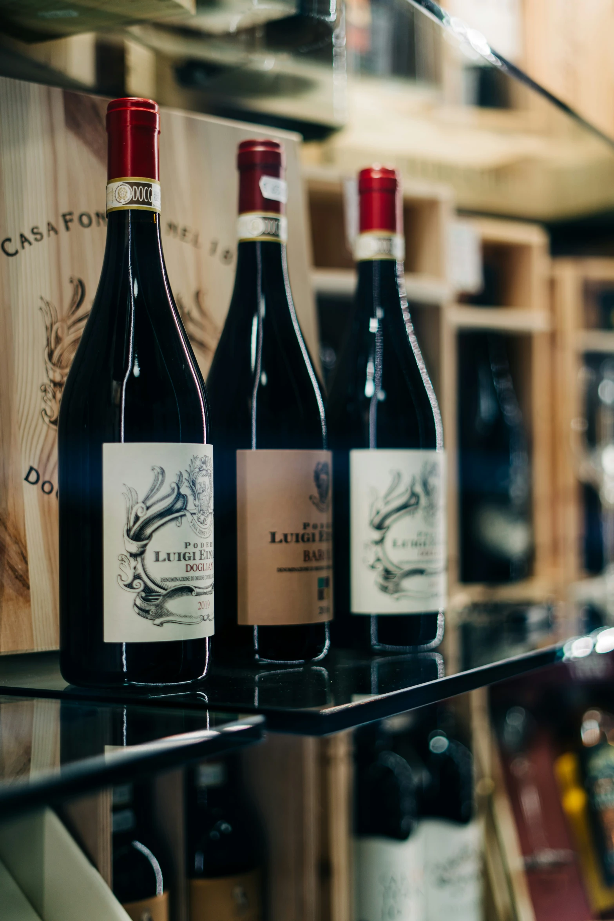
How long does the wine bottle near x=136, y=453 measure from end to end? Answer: Approx. 27.8 centimetres.
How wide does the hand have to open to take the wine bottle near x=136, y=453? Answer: Approx. 7.2 centimetres.
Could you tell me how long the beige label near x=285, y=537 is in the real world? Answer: Approx. 8.9 centimetres.
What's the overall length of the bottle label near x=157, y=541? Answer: Approx. 9.3 centimetres.
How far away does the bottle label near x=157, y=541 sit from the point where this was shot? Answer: Approx. 67.6 centimetres.
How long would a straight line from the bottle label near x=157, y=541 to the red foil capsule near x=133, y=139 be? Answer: Approx. 19.2 centimetres.
